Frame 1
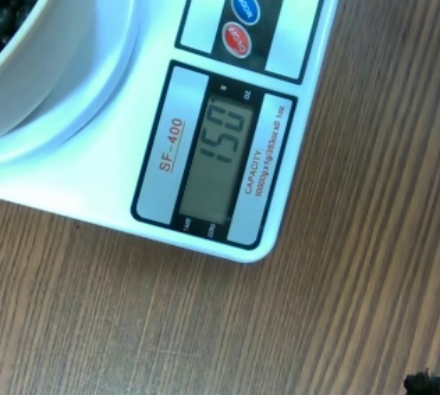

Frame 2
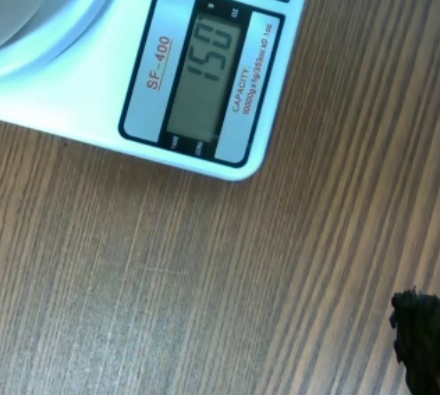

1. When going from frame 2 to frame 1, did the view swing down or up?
Up.
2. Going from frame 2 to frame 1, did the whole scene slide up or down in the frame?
Down.
